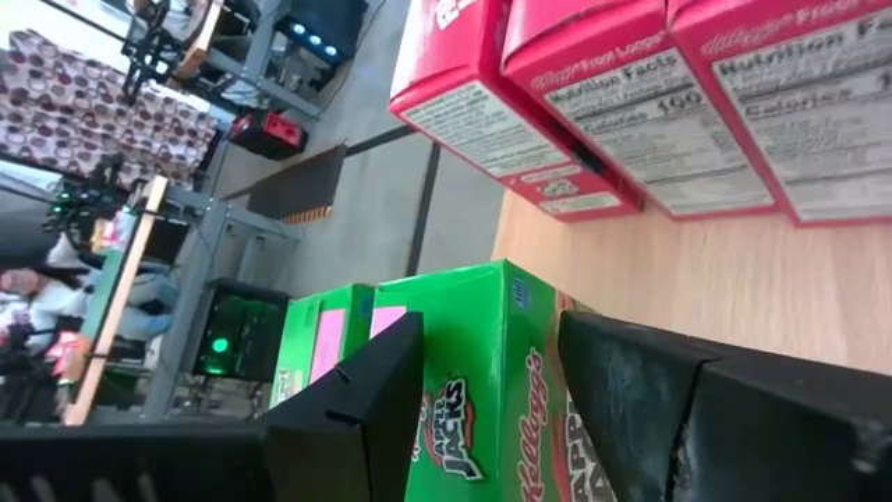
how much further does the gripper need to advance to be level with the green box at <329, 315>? roughly 1.4cm
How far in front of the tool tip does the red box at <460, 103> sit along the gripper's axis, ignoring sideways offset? roughly 5.2cm
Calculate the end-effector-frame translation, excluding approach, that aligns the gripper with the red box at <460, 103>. 0.7cm left and 5.2cm up
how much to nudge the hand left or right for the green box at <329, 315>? 4.3cm left
